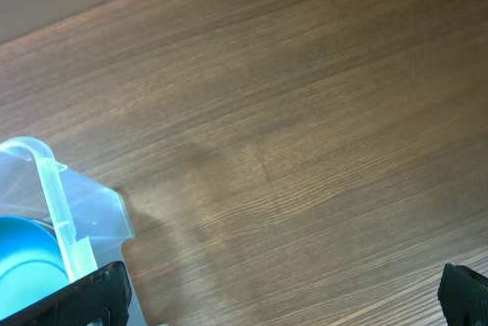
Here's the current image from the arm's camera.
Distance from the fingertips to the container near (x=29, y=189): 13.2 inches.
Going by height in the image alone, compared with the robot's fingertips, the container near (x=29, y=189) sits higher.
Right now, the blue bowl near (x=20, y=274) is 15.2 inches from the gripper tips.
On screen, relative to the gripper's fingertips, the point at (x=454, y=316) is lower.
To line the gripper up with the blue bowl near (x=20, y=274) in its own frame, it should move 11.3 inches to the left and 7.1 inches down.
